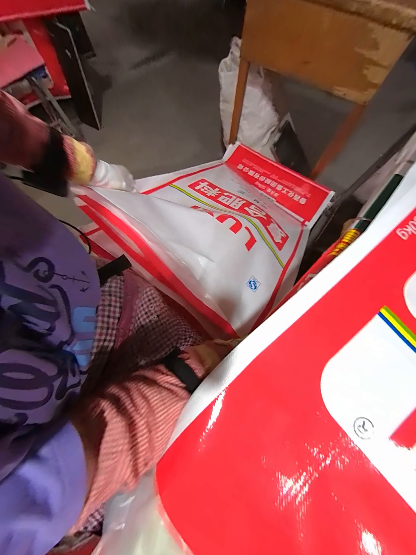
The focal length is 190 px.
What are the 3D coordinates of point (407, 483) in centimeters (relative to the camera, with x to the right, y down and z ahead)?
(21.6, 22.2, 20.0)

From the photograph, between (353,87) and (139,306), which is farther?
(353,87)

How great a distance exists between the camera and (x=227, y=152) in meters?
1.04

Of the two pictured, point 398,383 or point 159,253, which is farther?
point 159,253

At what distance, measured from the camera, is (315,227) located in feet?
2.81

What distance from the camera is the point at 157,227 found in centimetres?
39.1

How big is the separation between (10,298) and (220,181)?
0.75m

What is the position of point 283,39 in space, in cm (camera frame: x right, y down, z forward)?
(27.0, -84.6, 66.0)

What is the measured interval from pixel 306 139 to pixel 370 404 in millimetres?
1777

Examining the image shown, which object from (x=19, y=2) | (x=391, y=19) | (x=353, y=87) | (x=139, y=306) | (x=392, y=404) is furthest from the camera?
(x=19, y=2)

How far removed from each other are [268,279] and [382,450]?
1.170ft

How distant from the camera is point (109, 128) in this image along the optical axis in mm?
1819

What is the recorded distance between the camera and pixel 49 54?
1.19 metres

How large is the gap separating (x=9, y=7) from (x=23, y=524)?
1954 millimetres

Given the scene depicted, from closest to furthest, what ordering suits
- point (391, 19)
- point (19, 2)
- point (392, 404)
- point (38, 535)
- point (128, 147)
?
point (38, 535)
point (392, 404)
point (391, 19)
point (19, 2)
point (128, 147)

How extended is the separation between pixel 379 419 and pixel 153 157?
7.902 ft

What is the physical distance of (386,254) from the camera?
25.4cm

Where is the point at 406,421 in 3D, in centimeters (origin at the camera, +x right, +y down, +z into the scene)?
(22.8, 16.6, 21.4)

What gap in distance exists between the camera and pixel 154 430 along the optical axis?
0.671ft

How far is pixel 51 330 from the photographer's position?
16.3cm

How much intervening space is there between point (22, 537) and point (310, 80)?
124.1 cm

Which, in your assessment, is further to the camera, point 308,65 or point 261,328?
point 308,65

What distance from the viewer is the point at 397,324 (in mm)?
233
